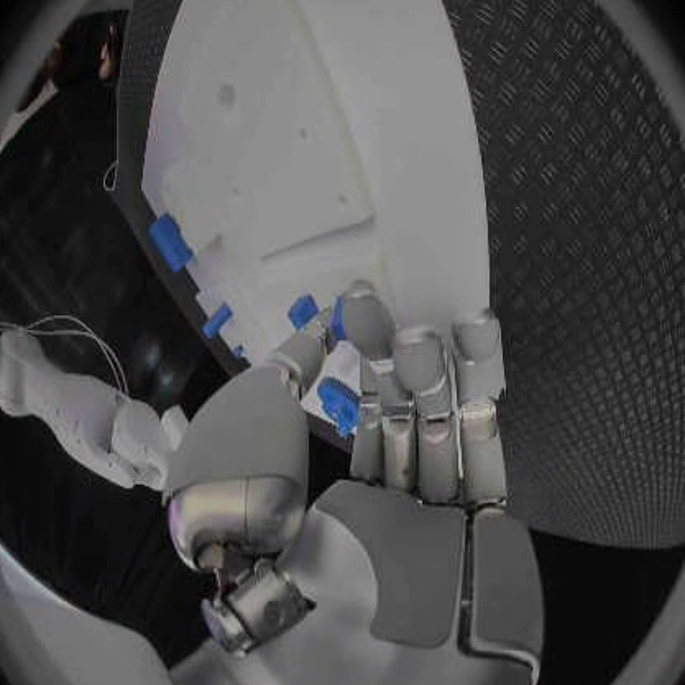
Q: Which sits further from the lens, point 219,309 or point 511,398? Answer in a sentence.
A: Of point 511,398 and point 219,309, the one sitting further away is point 219,309.
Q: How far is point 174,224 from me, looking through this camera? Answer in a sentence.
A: From where the picture was taken, point 174,224 is about 8.7 inches away.
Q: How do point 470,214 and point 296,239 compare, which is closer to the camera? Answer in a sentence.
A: In the depth comparison of point 470,214 and point 296,239, the closer one is point 470,214.
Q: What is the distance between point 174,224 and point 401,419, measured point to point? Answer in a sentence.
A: Going straight from point 174,224 to point 401,419 covers 12.1 inches.
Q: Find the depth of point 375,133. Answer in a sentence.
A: From the lens, point 375,133 is about 3.0 inches away.
